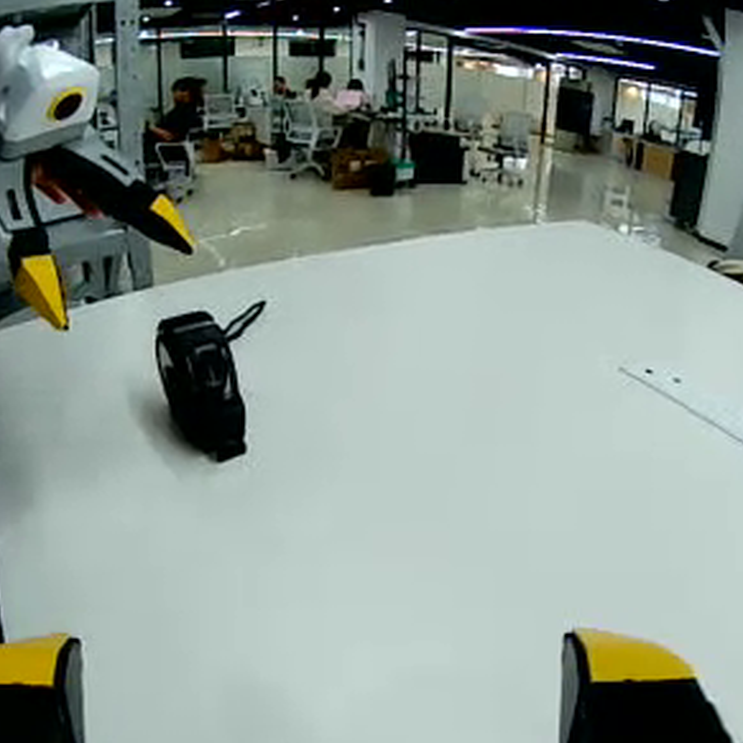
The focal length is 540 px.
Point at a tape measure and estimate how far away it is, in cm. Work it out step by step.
Position in the image: (200, 381)
Endpoints: (194, 444), (210, 315)
Size in pixels = √((210 − 194)² + (444 − 315)²) = 130 px
True size ≈ 9.4 cm
Distance from the camera = focal length × true size / size in pixels = 540 × 9.4 / 130 = 39.0 cm
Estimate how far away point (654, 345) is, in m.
0.555
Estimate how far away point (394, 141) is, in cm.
478.2
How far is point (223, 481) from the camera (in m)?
0.361
